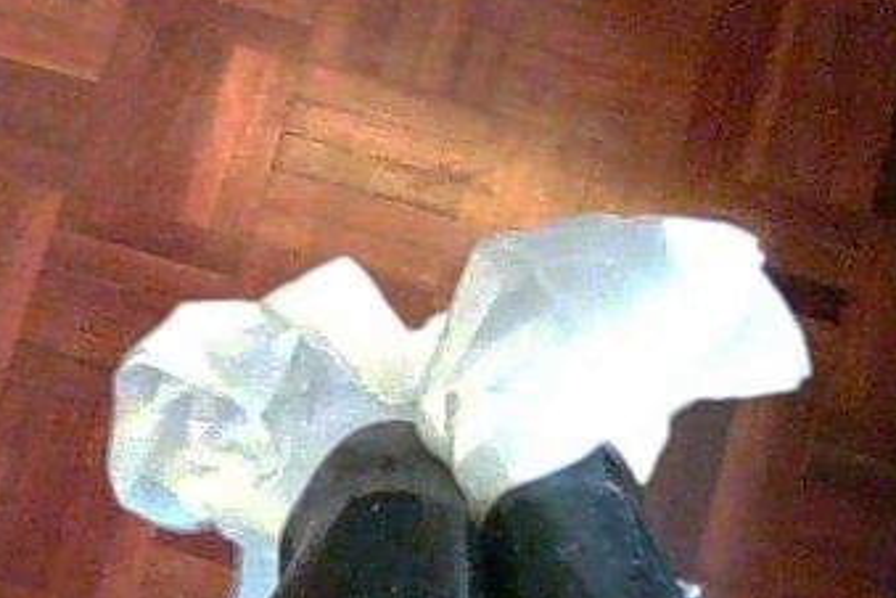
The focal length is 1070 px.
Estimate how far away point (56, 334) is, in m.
0.695
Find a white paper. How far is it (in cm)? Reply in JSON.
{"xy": [585, 329], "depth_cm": 8.3}
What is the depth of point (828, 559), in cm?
68.3
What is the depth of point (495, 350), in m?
0.082
